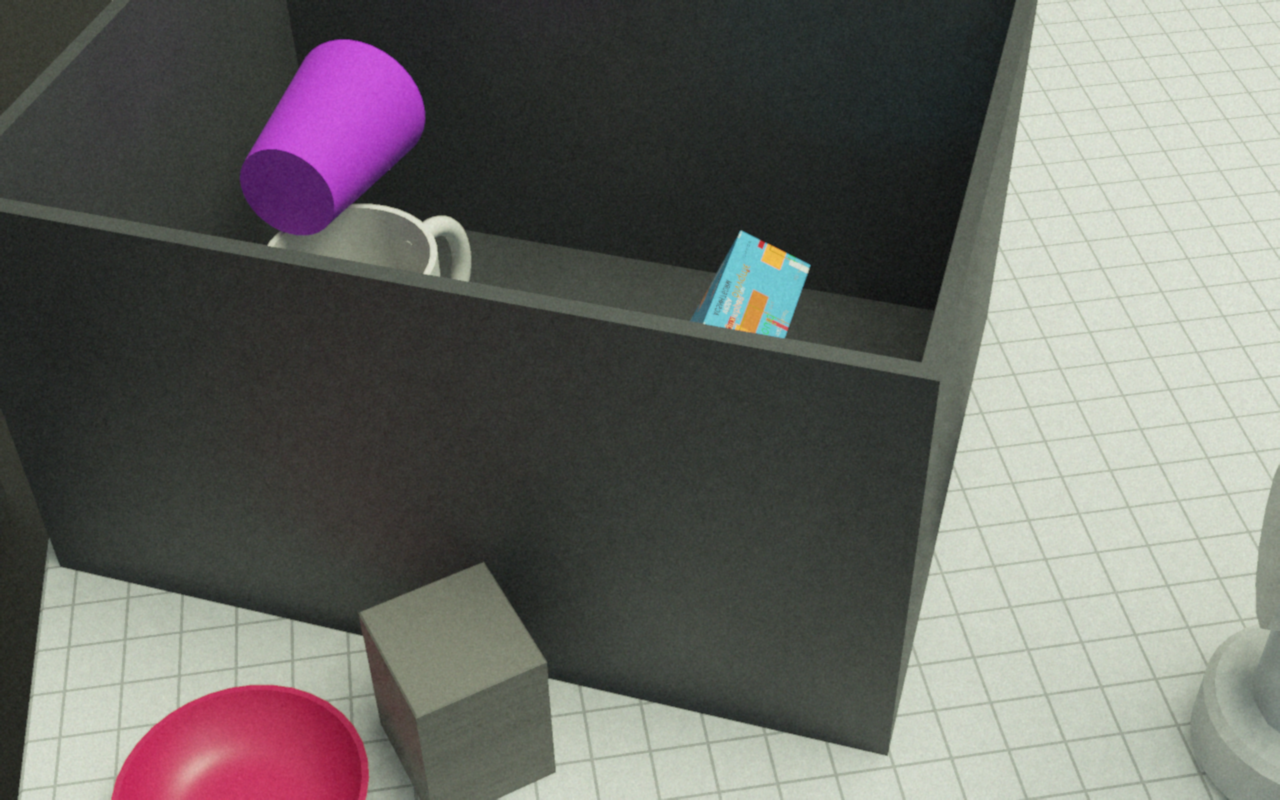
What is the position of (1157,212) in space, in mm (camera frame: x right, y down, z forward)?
(303, -110, 1019)

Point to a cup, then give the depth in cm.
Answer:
(331, 136), 82.6 cm

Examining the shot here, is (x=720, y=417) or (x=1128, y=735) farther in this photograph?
(x=1128, y=735)

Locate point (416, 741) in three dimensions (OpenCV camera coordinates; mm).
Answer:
(-89, 135, 690)

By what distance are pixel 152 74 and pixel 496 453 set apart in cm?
27.7

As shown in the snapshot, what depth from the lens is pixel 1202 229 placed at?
100.7 cm

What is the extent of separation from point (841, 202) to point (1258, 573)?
0.320m

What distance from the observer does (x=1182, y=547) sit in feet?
2.725

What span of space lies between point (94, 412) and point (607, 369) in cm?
24.5

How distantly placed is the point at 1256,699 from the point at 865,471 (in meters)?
0.216

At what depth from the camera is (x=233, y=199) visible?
36.23 inches

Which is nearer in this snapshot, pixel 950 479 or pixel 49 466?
pixel 49 466

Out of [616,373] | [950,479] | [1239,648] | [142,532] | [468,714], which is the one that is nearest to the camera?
[616,373]

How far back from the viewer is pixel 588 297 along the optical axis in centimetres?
96.7

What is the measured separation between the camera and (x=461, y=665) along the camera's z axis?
27.15 inches

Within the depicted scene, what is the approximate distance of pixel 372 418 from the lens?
0.694 metres

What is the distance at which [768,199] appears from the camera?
93.5 centimetres

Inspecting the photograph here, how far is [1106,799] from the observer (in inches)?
28.74
